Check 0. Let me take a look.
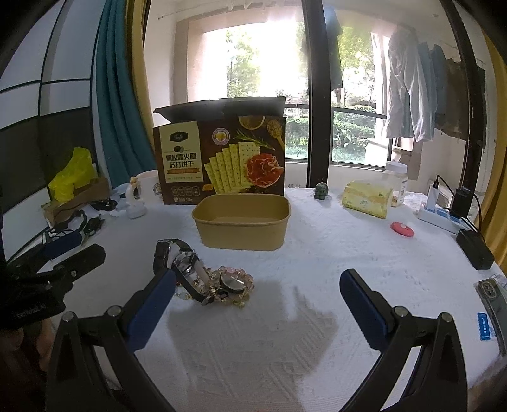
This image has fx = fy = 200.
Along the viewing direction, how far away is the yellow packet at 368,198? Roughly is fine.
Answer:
40 cm
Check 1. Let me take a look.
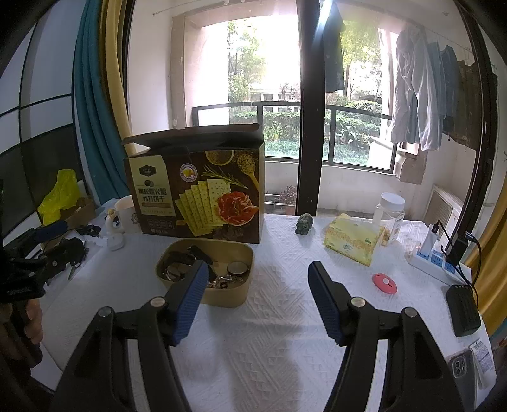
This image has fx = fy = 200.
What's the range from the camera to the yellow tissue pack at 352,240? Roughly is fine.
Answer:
37 cm
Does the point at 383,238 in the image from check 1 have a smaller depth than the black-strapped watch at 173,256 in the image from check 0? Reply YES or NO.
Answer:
NO
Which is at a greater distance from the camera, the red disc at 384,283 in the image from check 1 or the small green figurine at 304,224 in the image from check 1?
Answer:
the small green figurine
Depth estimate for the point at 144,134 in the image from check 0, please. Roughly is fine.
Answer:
56 cm
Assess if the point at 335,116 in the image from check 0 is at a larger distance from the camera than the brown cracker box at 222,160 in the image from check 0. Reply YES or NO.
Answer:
YES
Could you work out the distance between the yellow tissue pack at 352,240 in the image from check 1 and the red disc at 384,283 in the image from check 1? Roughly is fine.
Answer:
12 cm
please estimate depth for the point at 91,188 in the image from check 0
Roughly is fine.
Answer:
45 cm
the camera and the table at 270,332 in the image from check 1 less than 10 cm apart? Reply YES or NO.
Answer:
NO
